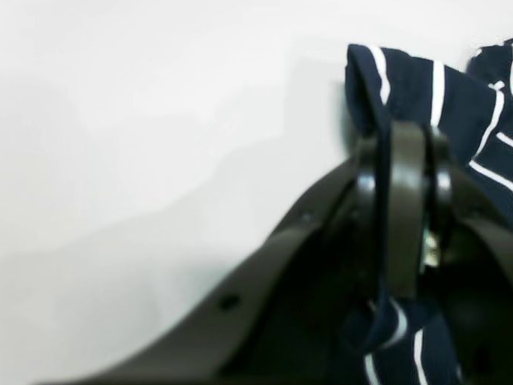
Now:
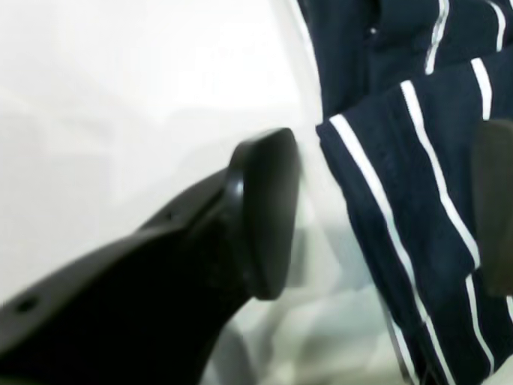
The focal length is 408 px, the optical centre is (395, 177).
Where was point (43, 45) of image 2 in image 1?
out of view
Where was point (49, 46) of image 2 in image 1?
out of view
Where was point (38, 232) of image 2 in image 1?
out of view
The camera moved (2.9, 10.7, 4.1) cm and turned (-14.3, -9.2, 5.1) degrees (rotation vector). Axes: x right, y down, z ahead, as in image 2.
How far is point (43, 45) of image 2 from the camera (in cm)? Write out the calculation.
Match in image 1: out of view, so can't triangulate
Depth by eye ≈ 10.7 cm
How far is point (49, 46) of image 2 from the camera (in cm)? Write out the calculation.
Match in image 1: out of view, so can't triangulate
Depth by eye ≈ 10.8 cm
